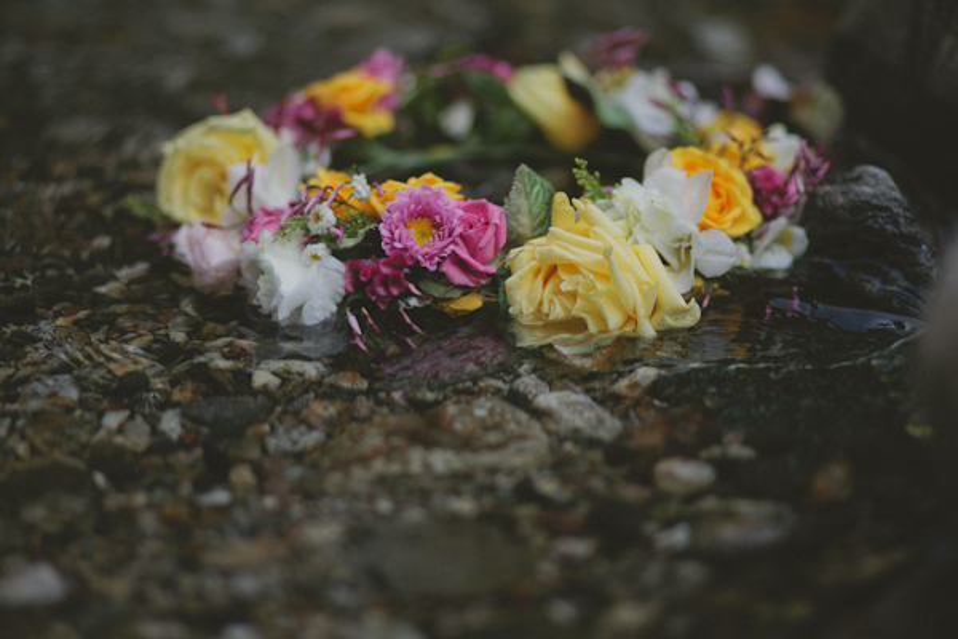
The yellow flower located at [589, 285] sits 306 millimeters from the camera.
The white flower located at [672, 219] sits 322 millimeters from the camera.
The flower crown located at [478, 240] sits 318 millimeters from the camera.
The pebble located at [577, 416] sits 298 millimeters from the camera.
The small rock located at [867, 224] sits 349 millimeters from the camera.
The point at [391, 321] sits 343 millimeters from the camera.
